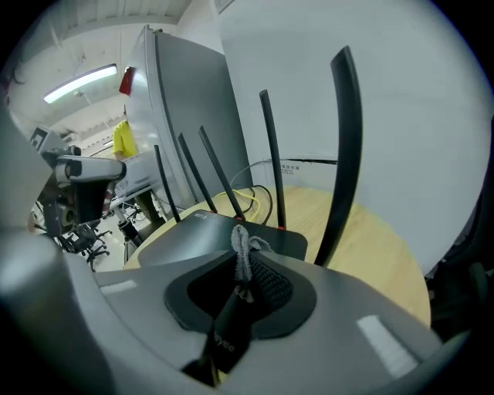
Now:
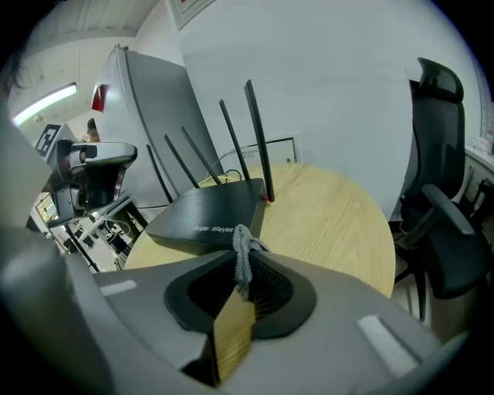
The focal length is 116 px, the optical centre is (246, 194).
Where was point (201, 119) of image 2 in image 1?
[237, 115]
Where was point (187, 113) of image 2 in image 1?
[221, 106]
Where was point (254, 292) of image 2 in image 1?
on the gripper
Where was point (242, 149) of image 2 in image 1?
[281, 161]
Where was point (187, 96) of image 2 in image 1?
[223, 87]
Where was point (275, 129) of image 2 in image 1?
[329, 145]
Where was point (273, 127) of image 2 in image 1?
[326, 142]
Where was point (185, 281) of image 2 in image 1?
on the gripper
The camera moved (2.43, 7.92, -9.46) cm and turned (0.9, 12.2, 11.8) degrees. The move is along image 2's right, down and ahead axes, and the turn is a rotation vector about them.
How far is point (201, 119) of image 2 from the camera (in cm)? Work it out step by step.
Match in image 1: (237, 115)
Lens distortion: too large to triangulate
Depth by eye: about 69.2 cm
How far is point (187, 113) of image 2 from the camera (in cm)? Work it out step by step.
Match in image 1: (221, 106)
Lens distortion: too large to triangulate
Depth by eye: about 57.3 cm
